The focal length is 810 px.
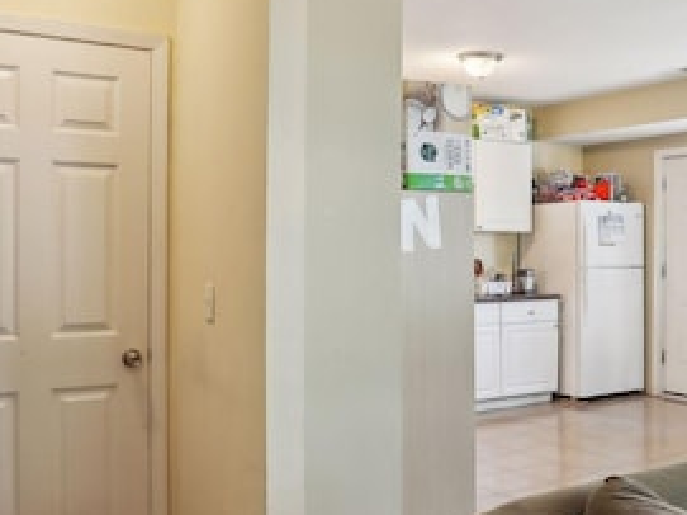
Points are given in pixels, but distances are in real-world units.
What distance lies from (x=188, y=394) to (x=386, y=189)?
100cm

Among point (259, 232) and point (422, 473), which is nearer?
point (259, 232)

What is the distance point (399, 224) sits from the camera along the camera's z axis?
102 inches

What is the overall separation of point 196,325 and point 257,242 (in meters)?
0.60

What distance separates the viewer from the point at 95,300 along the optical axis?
2.96m

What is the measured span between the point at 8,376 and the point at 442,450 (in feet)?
4.77

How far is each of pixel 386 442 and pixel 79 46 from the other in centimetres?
169

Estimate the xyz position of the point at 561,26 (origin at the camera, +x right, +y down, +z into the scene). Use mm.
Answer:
(1235, -1301, 4433)

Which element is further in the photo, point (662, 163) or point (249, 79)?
point (662, 163)

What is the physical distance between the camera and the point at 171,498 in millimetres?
3045

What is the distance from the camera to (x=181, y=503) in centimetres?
297

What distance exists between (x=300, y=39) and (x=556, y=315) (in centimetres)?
467

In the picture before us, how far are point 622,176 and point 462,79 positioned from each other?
2.01m

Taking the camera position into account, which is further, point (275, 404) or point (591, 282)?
point (591, 282)

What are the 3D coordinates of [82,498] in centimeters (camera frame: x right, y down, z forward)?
(-87, 83, 295)

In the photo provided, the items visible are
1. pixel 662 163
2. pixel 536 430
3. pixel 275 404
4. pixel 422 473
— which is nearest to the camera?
pixel 275 404

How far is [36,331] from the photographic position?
289 cm

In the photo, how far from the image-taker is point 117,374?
3.00 m

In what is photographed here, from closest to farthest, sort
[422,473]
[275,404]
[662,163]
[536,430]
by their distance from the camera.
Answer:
[275,404]
[422,473]
[536,430]
[662,163]

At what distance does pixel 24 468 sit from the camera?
288 centimetres

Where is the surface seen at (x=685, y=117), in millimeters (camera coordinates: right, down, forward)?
(2525, -1031, 5666)

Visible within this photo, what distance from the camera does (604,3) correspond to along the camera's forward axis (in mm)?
3971

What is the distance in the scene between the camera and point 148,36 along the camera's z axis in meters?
3.02
